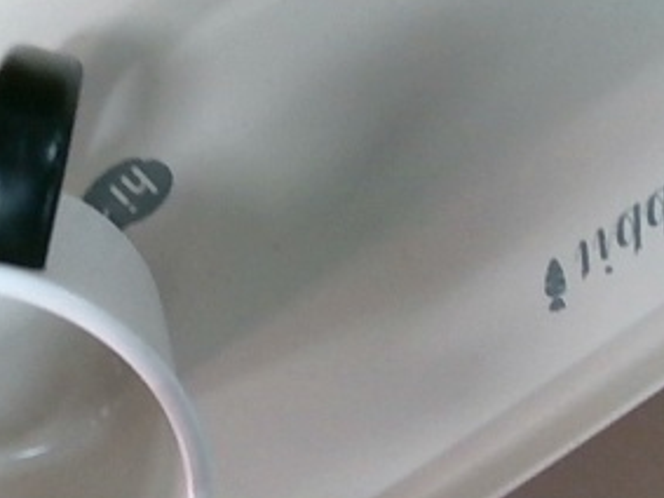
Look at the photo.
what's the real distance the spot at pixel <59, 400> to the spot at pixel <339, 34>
About 12 cm.

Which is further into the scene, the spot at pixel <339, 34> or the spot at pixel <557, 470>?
The spot at pixel <557, 470>.

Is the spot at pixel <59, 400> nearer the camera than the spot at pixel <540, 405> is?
Yes.

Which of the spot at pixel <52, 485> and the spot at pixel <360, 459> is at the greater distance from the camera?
The spot at pixel <360, 459>.

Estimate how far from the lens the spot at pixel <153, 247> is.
About 24 cm.

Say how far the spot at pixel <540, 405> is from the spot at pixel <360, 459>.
About 6 cm.

